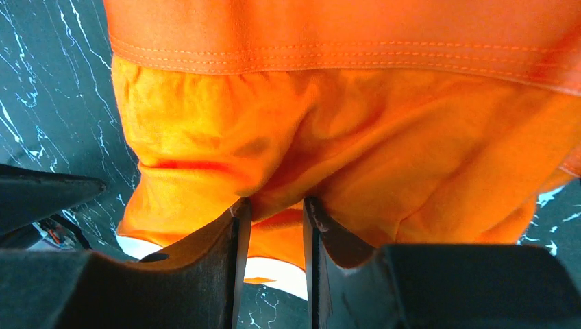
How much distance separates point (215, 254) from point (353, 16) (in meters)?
0.079

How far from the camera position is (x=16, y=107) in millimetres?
252

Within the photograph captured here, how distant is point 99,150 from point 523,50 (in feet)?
0.854

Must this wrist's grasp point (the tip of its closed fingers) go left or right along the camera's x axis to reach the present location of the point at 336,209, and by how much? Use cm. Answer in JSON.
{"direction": "right", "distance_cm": 2.8}

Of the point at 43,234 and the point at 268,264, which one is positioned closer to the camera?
the point at 268,264

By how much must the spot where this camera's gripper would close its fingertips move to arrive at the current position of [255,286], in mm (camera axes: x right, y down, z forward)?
(-22, 82, 98)

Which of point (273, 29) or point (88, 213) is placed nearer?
point (273, 29)

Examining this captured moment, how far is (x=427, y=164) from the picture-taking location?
10.3 cm

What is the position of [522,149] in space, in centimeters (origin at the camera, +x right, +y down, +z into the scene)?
(6.8, -0.5, 8.6)

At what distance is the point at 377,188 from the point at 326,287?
0.181ft

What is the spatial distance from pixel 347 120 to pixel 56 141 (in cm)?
27.0

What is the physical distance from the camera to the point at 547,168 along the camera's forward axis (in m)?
0.086

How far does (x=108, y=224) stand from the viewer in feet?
1.069

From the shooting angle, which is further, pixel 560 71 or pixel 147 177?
pixel 147 177

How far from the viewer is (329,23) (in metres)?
0.090

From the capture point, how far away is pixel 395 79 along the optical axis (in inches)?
3.69

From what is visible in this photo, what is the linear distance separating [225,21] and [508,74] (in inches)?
3.30

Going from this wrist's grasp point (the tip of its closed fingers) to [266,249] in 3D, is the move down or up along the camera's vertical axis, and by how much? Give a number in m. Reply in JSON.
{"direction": "down", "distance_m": 0.031}

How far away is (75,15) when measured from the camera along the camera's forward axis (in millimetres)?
151

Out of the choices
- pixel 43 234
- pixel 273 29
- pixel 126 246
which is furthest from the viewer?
pixel 43 234

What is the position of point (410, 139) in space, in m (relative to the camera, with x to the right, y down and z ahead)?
(0.041, -0.010, 0.102)

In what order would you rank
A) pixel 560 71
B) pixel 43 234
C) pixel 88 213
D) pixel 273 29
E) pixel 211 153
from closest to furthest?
pixel 560 71
pixel 273 29
pixel 211 153
pixel 88 213
pixel 43 234

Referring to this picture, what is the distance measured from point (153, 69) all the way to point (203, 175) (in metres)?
0.048

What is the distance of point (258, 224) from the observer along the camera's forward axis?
0.162m

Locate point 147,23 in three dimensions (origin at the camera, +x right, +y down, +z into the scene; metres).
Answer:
(-0.047, -0.048, 0.097)

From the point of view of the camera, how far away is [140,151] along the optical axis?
0.136 meters

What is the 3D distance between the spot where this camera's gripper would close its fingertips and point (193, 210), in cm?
4.3
